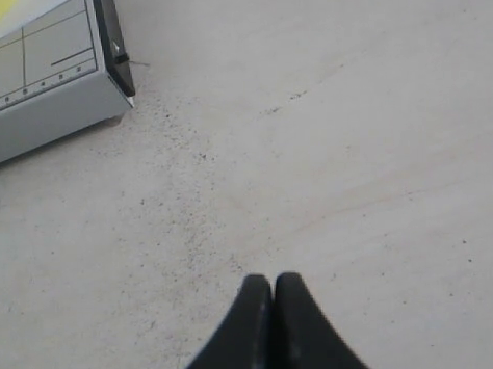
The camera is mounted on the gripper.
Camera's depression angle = 56°
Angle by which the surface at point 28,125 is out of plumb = 0°
